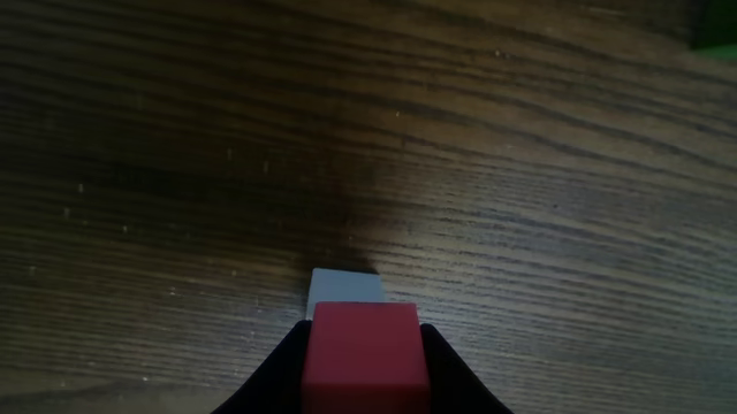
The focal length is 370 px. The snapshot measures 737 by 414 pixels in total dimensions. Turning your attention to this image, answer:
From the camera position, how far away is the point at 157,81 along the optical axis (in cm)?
12.2

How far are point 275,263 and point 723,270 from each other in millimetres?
178

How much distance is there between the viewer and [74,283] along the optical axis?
0.453ft

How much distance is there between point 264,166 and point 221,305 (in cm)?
5.7

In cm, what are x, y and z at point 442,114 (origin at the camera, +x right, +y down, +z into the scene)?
(2.8, -3.2, 12.9)

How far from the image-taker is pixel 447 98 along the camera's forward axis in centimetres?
12.8

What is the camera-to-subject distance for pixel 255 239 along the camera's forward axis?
5.39 inches

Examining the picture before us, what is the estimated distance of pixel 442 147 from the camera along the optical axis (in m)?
0.132

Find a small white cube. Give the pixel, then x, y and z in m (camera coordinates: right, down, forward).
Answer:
(343,285), at (-0.006, 0.028, 0.134)

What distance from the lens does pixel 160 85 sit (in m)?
0.122

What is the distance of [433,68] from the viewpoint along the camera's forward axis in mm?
125

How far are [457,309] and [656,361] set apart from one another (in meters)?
0.093

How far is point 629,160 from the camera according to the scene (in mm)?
136

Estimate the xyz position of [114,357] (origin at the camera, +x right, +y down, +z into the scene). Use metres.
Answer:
(-0.097, 0.059, 0.147)

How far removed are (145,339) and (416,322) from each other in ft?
0.384

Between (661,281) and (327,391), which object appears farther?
(661,281)

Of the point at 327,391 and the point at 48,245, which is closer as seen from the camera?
the point at 327,391

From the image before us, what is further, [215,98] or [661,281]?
[661,281]
